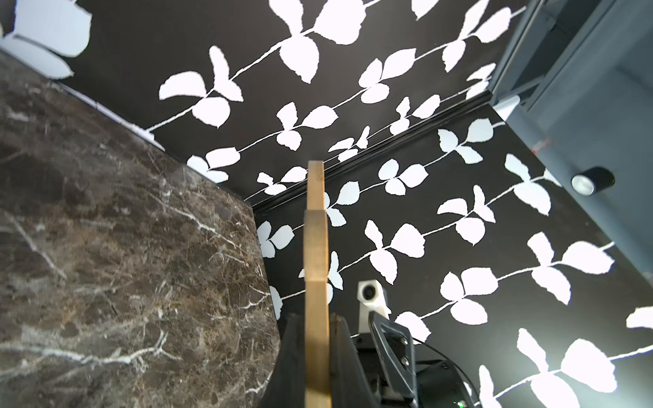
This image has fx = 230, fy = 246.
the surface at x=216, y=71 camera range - 450 mm
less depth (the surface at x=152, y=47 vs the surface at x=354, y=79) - the surface at x=152, y=47
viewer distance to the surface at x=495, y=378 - 588 mm
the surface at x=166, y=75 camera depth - 426 mm
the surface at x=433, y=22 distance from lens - 528 mm
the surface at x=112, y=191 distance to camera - 369 mm
